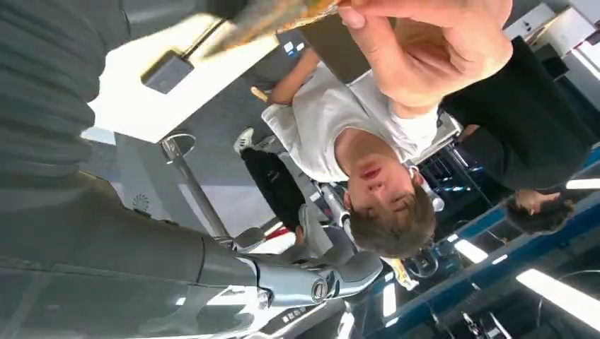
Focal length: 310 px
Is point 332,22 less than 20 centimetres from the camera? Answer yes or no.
no
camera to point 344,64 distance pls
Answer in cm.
29.6 centimetres
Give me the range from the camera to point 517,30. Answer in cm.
222.1 centimetres
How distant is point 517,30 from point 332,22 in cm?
261.2 centimetres
